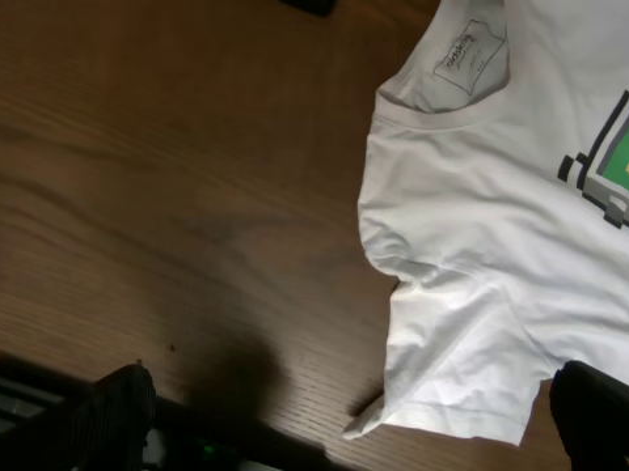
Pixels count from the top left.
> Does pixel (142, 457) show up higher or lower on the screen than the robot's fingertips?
lower
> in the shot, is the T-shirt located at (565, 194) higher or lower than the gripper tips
higher
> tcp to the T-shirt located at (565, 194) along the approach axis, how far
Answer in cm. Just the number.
26.4
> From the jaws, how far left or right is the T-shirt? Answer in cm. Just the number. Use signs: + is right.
17.8
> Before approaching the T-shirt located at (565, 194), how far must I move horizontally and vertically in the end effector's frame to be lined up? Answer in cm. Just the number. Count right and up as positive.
17.8, -5.4
